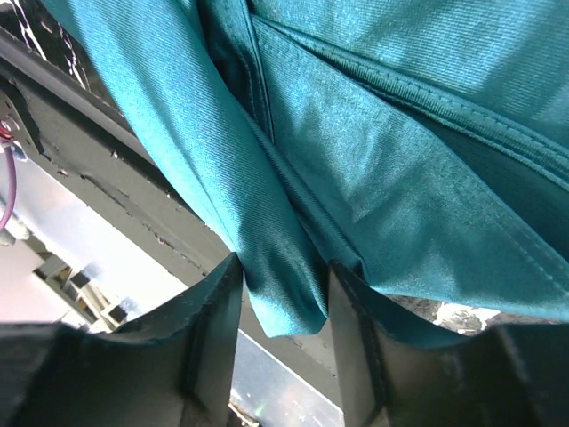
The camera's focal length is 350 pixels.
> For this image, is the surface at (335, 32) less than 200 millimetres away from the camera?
yes
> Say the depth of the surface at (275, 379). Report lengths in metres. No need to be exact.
0.35 metres
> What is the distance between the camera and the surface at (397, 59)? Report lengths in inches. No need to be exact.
4 inches
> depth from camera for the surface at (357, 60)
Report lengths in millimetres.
98 millimetres
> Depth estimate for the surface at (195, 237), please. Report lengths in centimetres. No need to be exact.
24 centimetres
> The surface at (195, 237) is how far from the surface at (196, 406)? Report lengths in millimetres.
180 millimetres
